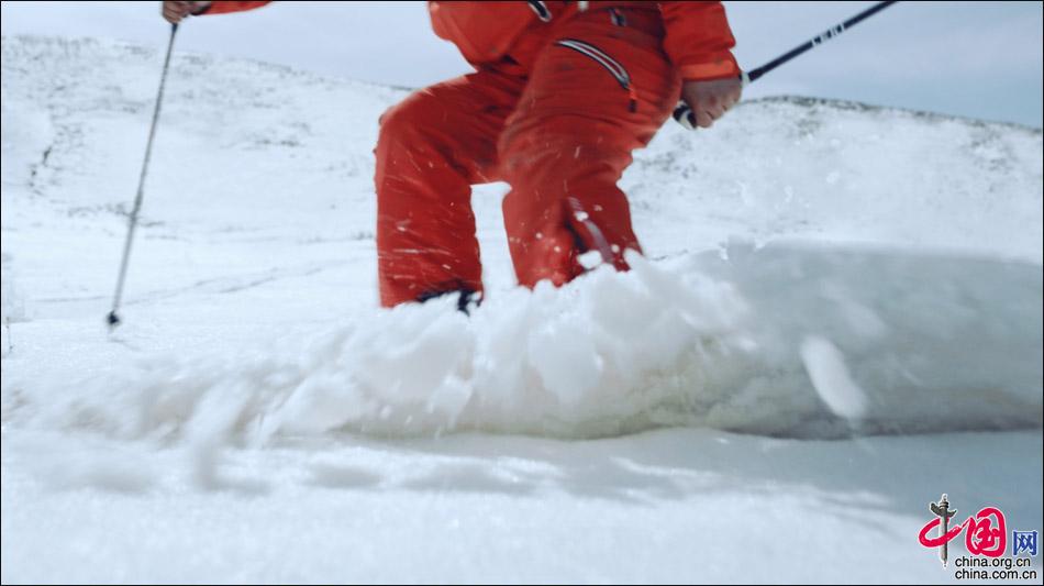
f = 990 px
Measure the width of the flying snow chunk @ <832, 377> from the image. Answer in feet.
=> 0.2 ft
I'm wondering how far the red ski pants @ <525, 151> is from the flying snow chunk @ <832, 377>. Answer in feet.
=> 2.7 ft
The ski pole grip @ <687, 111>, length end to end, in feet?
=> 0.7 ft
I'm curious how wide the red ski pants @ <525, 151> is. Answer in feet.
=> 1.7 ft
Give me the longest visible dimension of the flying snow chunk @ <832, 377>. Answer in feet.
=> 0.5 ft
